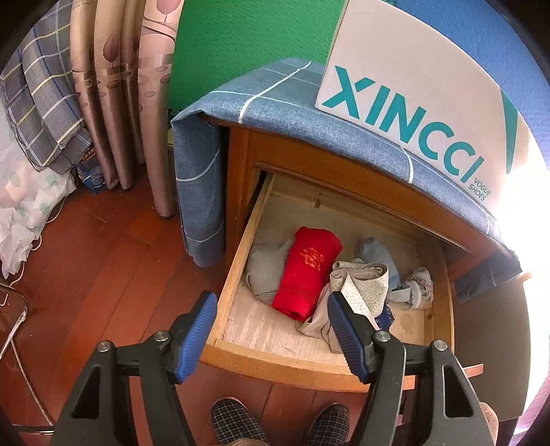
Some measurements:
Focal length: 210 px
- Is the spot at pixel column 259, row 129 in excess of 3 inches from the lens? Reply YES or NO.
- YES
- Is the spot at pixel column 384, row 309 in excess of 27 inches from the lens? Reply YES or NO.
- NO
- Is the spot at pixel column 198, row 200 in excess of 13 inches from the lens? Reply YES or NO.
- NO
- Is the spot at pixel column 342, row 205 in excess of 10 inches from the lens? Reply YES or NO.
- YES
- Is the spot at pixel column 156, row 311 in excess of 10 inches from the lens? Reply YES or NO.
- YES
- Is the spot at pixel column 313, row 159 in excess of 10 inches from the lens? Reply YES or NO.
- NO
